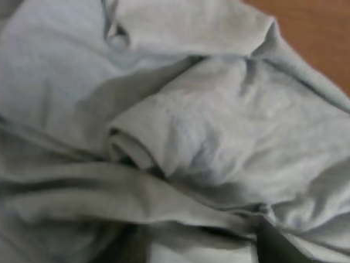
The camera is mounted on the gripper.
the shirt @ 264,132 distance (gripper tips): 60mm
